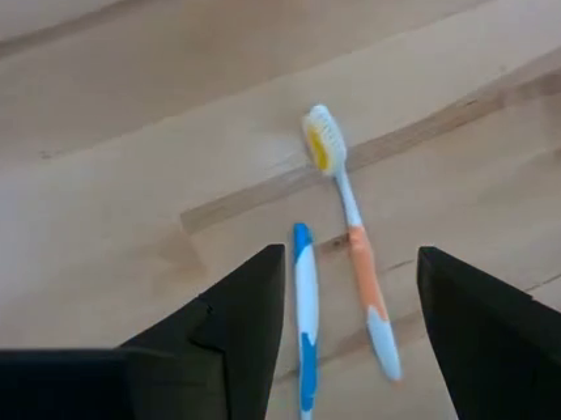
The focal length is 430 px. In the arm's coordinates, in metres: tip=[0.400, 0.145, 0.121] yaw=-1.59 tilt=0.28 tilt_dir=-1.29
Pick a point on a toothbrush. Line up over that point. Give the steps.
Toothbrush: at (323, 134)
Going straight down, the gripper lands at: (278, 173)
Error right in the picture ≈ 0.022 m
Error up in the picture ≈ 0.019 m
Picture right, in the arm's axes = (cos(yaw), sin(yaw)) = (cos(-1.59), sin(-1.59)) = (-0.019, -1.000)
Picture up, in the arm's axes = (-sin(yaw), cos(yaw)) = (1.000, -0.019)
Move = error right * picture right + error up * picture up = 0.022 * (-0.019, -1.000) + 0.019 * (1.000, -0.019) = (0.019, -0.022) m
Goal = tip + move = (0.400, 0.145) + (0.019, -0.022) = (0.419, 0.123) m
Distance to move = sqrt(0.019^2 + (-0.022)^2) = 0.029 m
Already lined up (within 0.02 m)? 0.029 >= 0.02, so no
